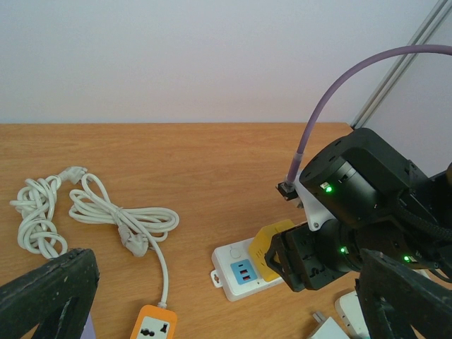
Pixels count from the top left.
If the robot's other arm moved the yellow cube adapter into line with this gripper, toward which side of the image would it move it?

left

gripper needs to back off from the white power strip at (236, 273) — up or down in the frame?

up

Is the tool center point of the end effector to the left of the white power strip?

Yes.

